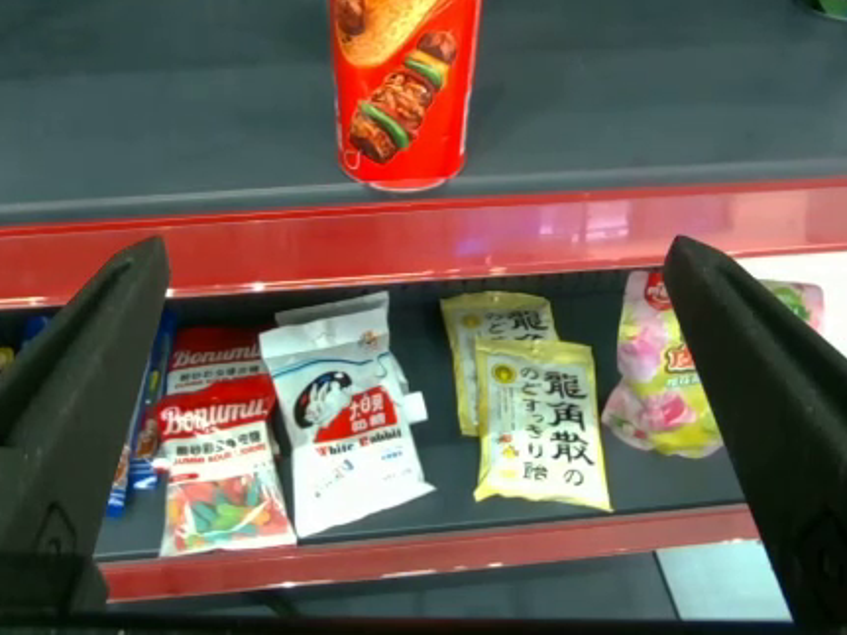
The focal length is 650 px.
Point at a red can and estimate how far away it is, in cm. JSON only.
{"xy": [405, 56], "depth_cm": 26.3}
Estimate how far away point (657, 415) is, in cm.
64.9
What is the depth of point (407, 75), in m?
0.269
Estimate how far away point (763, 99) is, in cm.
38.0
